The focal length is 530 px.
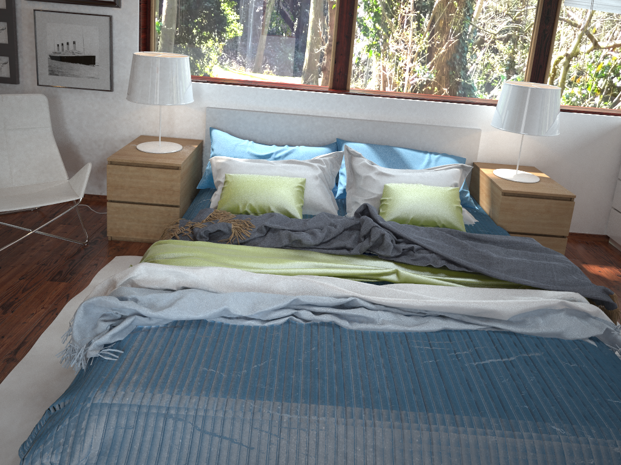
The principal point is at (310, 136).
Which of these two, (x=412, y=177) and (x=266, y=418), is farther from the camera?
(x=412, y=177)

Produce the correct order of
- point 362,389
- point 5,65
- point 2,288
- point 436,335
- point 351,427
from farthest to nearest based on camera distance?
point 5,65, point 2,288, point 436,335, point 362,389, point 351,427

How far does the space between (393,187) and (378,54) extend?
3.57 ft

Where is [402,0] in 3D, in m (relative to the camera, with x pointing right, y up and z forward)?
(0.62, 0.92, 3.57)

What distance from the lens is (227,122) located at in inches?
141

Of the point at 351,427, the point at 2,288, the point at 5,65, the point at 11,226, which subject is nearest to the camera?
the point at 351,427

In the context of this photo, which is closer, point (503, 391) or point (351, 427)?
point (351, 427)

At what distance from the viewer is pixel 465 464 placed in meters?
1.44

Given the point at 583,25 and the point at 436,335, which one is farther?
the point at 583,25

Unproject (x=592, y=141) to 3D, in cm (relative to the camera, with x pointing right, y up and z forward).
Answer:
(193, -3, 363)

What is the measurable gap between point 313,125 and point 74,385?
2.26m

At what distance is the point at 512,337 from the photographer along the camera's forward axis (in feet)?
6.45

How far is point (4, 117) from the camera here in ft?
10.4

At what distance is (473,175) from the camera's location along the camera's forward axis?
360 cm

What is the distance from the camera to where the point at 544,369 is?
179 centimetres

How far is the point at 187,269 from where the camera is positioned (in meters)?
2.05

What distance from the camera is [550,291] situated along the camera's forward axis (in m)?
2.12

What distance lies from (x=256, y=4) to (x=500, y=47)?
170cm

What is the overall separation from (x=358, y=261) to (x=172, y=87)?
154 cm

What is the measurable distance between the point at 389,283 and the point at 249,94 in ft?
5.76

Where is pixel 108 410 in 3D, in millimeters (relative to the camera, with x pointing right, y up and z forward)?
(-565, -770, 1483)

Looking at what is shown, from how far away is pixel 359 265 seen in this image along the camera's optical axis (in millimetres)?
2262

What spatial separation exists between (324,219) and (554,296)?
41.0 inches
